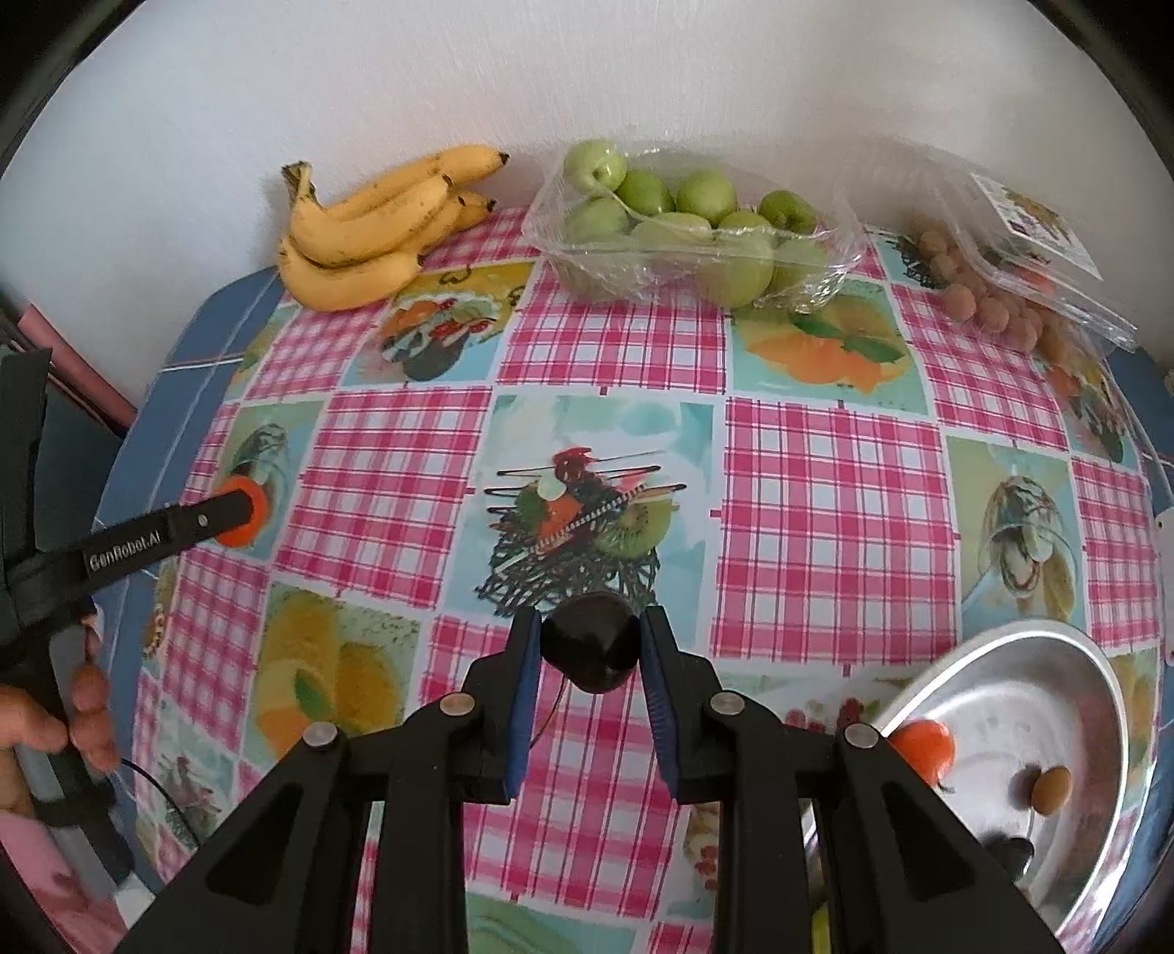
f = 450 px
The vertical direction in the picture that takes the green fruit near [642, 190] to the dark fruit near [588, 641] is down.
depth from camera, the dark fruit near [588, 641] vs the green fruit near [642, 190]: closer
